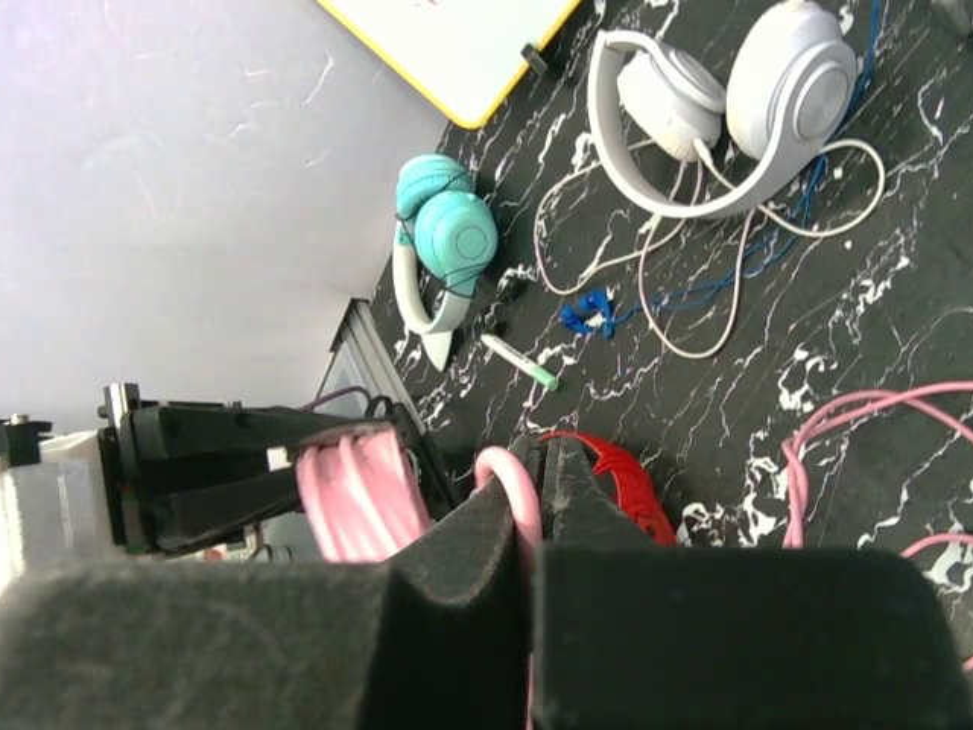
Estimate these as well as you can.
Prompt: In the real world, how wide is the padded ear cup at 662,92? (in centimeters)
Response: Approx. 5.8 cm.

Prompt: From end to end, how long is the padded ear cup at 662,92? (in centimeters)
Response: Approx. 8.3 cm.

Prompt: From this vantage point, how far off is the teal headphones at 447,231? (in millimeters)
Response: Approx. 636 mm.

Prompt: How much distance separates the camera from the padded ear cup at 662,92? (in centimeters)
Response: Approx. 44.3 cm.

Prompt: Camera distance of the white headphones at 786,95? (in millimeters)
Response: Approx. 373 mm.

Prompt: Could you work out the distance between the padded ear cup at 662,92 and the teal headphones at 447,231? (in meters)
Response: Approx. 0.271 m.

